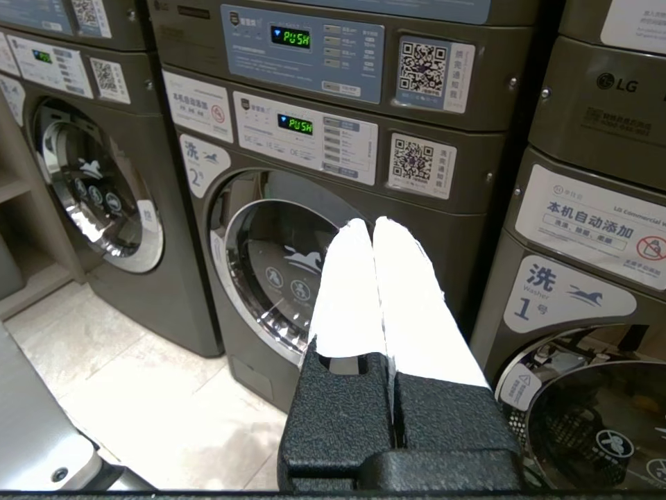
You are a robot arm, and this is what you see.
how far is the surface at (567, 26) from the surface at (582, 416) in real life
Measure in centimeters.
59.7 centimeters
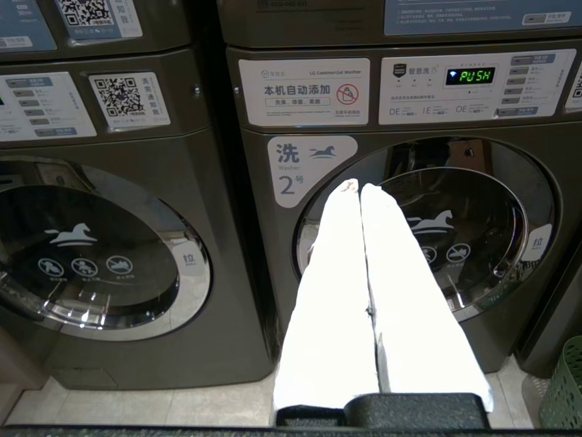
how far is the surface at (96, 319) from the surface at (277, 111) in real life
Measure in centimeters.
71.6 centimeters
